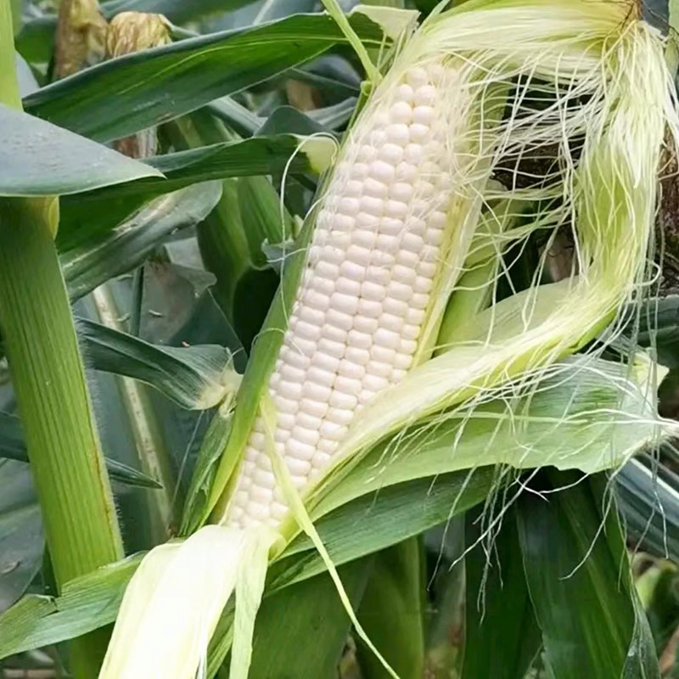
**Question:** To grasp the corn cob seen at (x=359, y=288), what opening width is needed? Tell me briefly.
**Answer:** About 5.1 centimeters, judging by the image.

**Question:** Give me a length estimate for the corn cob seen at (x=359, y=288). Tell me briefly.
**Answer:** It's about 20.2 centimeters long.

**Question:** Of the two, the corn plant stem seen at (x=143, y=428) and the green corn leaf seen at (x=187, y=75), which one is farther back? Tell me briefly.
**Answer:** The corn plant stem is deeper.

**Question:** Work out how far the corn cob seen at (x=359, y=288) is from the camera's viewpoint. Tell me briefly.
**Answer:** Approximately 60.6 centimeters.

